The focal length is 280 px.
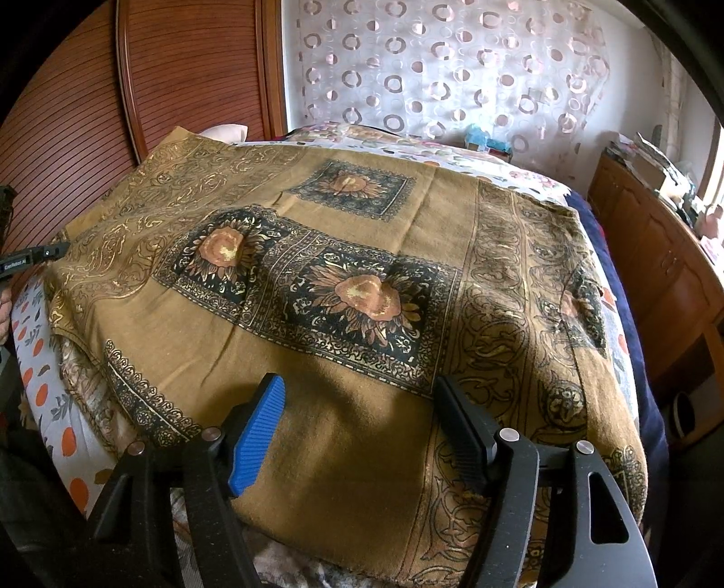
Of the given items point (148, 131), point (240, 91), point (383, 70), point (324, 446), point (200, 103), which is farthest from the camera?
point (383, 70)

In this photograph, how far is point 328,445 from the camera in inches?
3.90

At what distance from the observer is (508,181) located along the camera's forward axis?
104.5cm

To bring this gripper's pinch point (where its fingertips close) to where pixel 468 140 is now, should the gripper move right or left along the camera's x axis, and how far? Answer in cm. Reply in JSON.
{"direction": "right", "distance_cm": 70.3}

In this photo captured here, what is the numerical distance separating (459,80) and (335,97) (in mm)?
901

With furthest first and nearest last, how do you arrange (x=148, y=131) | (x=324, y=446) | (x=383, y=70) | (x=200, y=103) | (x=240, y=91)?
(x=383, y=70) → (x=240, y=91) → (x=200, y=103) → (x=148, y=131) → (x=324, y=446)

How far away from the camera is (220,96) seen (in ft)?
2.41

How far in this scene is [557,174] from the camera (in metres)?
1.50

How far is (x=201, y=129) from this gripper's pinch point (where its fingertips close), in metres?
1.08

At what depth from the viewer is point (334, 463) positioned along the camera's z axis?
0.312 ft

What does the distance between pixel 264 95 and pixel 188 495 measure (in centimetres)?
139.5

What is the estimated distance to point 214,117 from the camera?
2.509ft

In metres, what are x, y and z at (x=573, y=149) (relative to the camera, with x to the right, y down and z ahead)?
(1.480, -1.118, 1.310)

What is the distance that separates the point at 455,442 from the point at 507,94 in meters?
2.10

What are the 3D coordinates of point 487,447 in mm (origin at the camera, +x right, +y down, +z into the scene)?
(35, 37, 66)

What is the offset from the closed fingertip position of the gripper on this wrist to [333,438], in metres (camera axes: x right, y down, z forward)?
(-0.012, 0.012, -0.029)

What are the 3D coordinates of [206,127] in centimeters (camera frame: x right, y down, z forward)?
(-56.0, -66.0, 75.2)

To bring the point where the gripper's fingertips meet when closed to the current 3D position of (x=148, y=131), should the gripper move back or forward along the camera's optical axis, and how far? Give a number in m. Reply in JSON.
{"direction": "forward", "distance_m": 0.406}

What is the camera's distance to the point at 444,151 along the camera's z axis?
1215 millimetres

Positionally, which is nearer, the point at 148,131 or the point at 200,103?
the point at 148,131

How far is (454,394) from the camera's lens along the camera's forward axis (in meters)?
0.09

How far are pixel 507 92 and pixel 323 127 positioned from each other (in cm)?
124.1

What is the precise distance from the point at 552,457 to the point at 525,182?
4.516 feet

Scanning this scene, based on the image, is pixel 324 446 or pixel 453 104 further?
pixel 453 104

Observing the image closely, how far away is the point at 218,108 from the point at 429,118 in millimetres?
1434

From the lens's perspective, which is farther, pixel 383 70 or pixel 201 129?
pixel 383 70

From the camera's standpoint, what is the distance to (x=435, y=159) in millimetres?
1143
